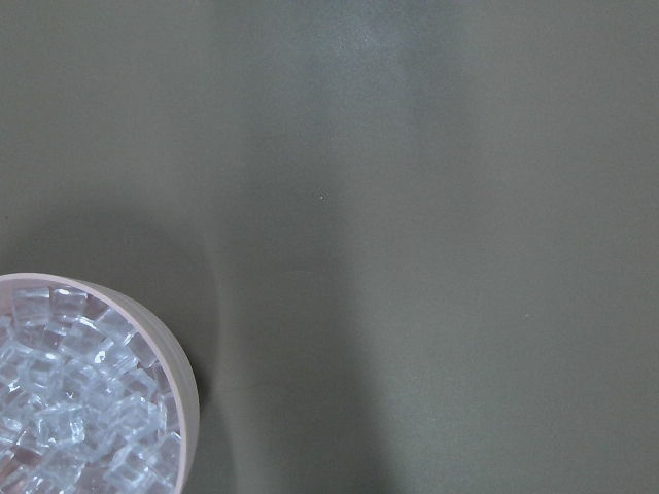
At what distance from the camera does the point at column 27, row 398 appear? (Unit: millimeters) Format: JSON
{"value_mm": 334}
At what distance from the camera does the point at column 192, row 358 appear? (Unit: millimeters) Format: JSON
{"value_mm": 383}
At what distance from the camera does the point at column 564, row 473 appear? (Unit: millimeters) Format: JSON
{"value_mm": 351}
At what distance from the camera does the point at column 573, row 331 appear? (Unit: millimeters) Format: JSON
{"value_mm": 349}
